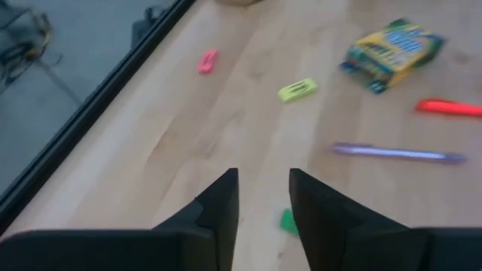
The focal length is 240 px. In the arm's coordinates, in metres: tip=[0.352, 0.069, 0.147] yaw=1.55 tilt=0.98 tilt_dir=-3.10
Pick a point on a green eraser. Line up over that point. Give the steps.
Green eraser: pixel (288, 220)
Where the gripper would land: (270, 250)
Error right in the picture ≈ 0.018 m
Error up in the picture ≈ 0.025 m
Picture right, in the arm's axes = (cos(yaw), sin(yaw)) = (cos(1.55), sin(1.55)) = (0.021, 1.000)
Picture up, in the arm's axes = (-sin(yaw), cos(yaw)) = (-1.000, 0.021)
Move = error right × picture right + error up × picture up = 0.018 × (0.021, 1.000) + 0.025 × (-1.000, 0.021) = (-0.025, 0.019) m
Target = tip + move = (0.352, 0.069) + (-0.025, 0.019) = (0.327, 0.088) m
Length of the move = √((-0.025)² + 0.019²) = 0.031 m
Lined up before the move (within 0.02 m)? 0.031 ≥ 0.02, so no
